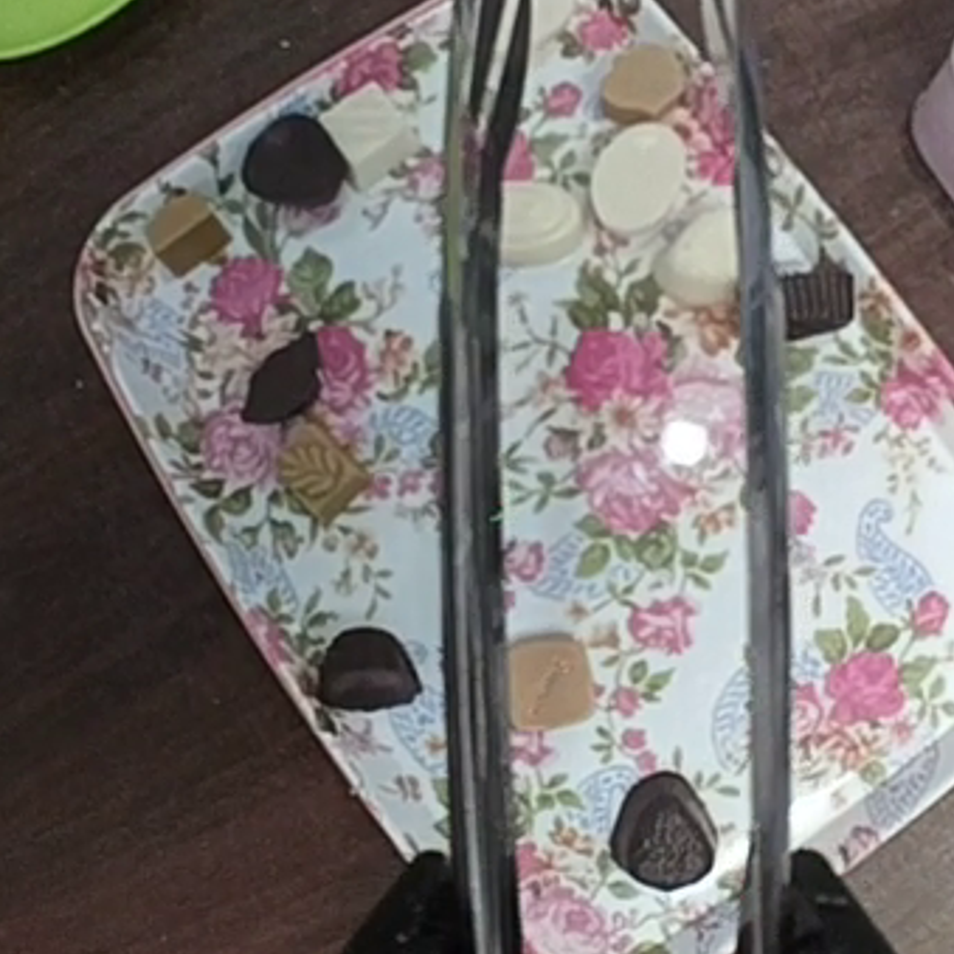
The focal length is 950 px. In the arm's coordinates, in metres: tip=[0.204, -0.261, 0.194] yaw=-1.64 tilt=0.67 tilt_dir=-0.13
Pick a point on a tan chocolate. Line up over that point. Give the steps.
Tan chocolate: at (648, 80)
Going straight down, the gripper lands at: (588, 734)
Gap right in the image: about 0.016 m
Gap up in the image: about 0.201 m
Image right, in the arm's axes = (cos(yaw), sin(yaw)) = (cos(-1.64), sin(-1.64)) = (-0.069, -0.998)
Image up, in the arm's axes = (-sin(yaw), cos(yaw)) = (0.998, -0.069)
Move = gap right * image right + gap up * image up = 0.016 * (-0.069, -0.998) + 0.201 * (0.998, -0.069) = (0.199, -0.030) m
Target = tip + move = (0.204, -0.261) + (0.199, -0.030) = (0.403, -0.291) m
Length of the move = sqrt(0.199^2 + (-0.030)^2) = 0.201 m
Lined up to begin with (within 0.02 m)? 0.201 >= 0.02, so no
